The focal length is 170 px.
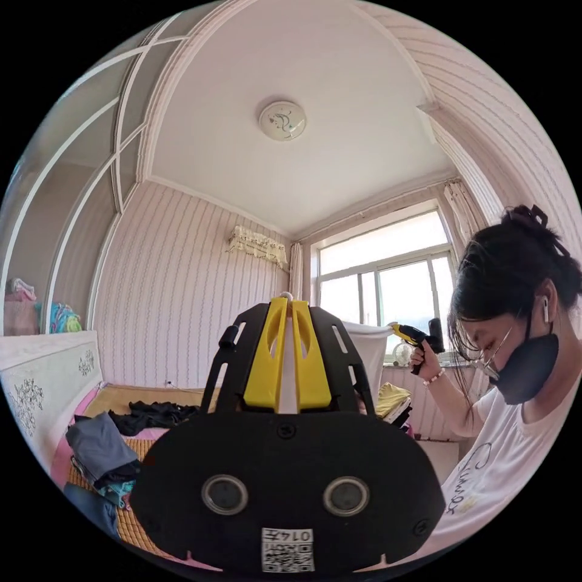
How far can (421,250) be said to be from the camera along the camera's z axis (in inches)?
73.90

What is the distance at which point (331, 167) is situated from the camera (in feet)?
5.753

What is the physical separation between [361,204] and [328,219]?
65.2 centimetres

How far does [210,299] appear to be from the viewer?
218.4cm

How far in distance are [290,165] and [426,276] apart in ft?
7.386

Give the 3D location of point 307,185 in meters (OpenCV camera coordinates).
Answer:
(0.204, -1.552, 2.100)

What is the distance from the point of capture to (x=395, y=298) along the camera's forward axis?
2154mm

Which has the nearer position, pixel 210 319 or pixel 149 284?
pixel 149 284

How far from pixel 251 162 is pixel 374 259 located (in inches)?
88.15

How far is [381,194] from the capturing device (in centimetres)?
208.5

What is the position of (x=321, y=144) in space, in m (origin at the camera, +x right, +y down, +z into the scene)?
(0.319, -1.702, 1.447)

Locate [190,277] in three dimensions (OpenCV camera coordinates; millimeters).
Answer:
(-1349, -251, 2001)

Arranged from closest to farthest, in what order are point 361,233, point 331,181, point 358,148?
1. point 358,148
2. point 331,181
3. point 361,233

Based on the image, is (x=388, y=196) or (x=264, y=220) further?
(x=264, y=220)

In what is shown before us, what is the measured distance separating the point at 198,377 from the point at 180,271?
144.6 centimetres

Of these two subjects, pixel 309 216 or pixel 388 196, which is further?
pixel 309 216

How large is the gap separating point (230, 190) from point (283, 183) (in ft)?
2.557

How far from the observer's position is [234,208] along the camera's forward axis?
2490 mm

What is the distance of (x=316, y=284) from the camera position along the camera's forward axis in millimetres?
3191

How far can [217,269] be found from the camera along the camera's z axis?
7.488 feet

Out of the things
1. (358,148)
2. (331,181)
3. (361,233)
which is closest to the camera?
(358,148)

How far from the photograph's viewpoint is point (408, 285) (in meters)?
2.019

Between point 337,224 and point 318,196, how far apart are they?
64.5 cm
